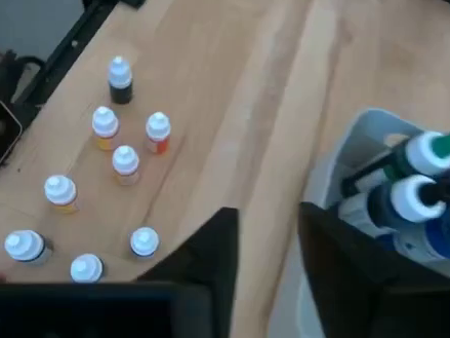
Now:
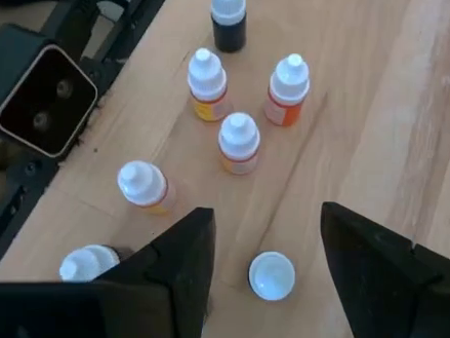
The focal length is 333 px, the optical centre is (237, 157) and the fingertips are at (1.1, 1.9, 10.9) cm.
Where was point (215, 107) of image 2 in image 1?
[110, 141]
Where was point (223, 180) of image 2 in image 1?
[115, 189]
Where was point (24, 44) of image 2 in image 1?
out of view
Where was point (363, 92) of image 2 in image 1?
[209, 133]
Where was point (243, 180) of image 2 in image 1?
[128, 189]
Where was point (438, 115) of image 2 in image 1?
[253, 147]
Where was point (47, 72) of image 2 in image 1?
out of view
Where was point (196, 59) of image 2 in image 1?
[98, 112]
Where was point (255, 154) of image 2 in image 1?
[136, 171]
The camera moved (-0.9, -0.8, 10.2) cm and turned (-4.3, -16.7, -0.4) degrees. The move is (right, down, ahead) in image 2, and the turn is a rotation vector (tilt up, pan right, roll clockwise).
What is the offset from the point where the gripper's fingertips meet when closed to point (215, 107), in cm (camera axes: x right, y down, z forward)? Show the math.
Same point in image 1: (110, 141)
Lens distortion: small, but the shift is too small to rely on once the turn is undone
Estimated depth ≈ 16.5 cm
Right of the camera = (x - centre x) * depth / focal length = (215 - 237) * 16.5 / 333 = -1.1 cm
Down from the camera = (y - centre y) * depth / focal length = (107 - 157) * 16.5 / 333 = -2.5 cm
Offset = (right, down, depth) - fingertips = (-1.1, -2.5, 16.5) - (1.1, 1.9, 10.9) = (-2.2, -4.4, 5.6) cm
Between the fingers? no
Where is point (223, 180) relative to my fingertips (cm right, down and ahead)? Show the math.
Same point in image 1: (115, 189)
Lens distortion: small
Corrected for the turn = (115, 189) rotated by (4.3, 16.7, 0.4) degrees = (217, 162)
Parallax in y = 162 - 180 = -18 px
Pixels from centre = 162 - 157 = 5 px
Depth = (focal length * move down - pixels from centre * move ahead) / parallax = (333 * (-0.8) - 5 * 10.2) / (-18) = (-266.4 - 51) / (-18) = -317.4 / (-18) = 17.6 cm
Right of the camera = (x - centre x) * depth / focal length = (223 - 237) * 17.6 / 333 = -0.7 cm
Down from the camera = (y - centre y) * depth / focal length = (180 - 157) * 17.6 / 333 = 1.2 cm
Offset = (right, down, depth) - fingertips = (-0.7, 1.2, 17.6) - (1.1, 1.9, 10.9) = (-1.8, -0.7, 6.7) cm
Between the fingers? no
